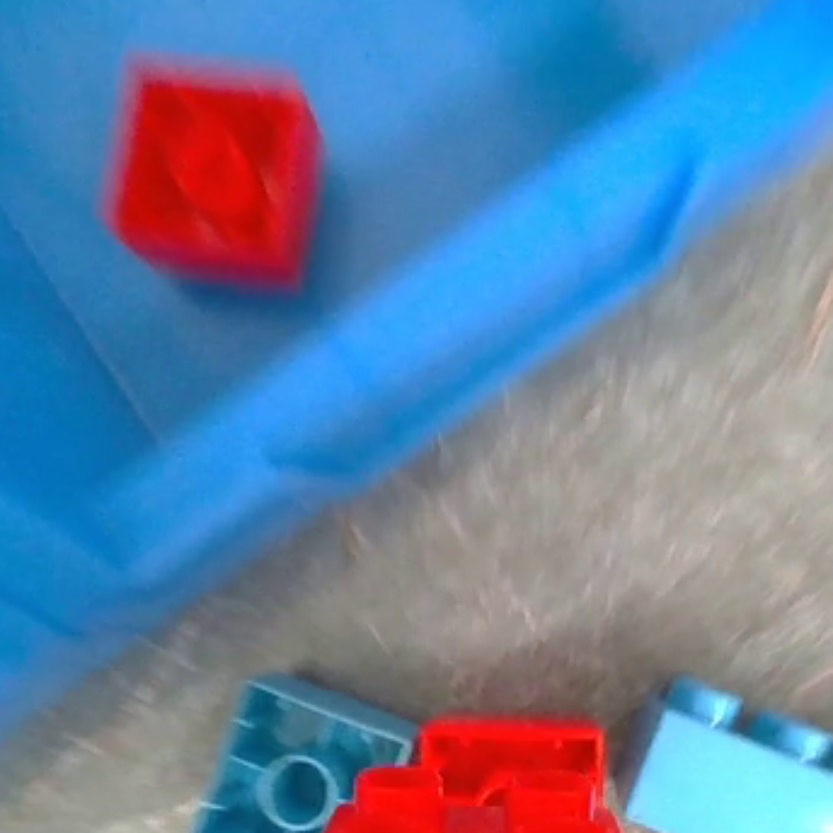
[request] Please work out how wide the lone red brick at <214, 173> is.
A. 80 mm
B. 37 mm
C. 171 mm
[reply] B.
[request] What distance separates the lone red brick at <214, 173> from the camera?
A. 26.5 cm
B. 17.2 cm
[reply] B.
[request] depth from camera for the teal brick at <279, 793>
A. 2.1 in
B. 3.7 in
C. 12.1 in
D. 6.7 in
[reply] D.
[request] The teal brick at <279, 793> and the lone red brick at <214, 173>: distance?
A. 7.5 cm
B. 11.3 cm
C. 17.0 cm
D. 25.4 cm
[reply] B.
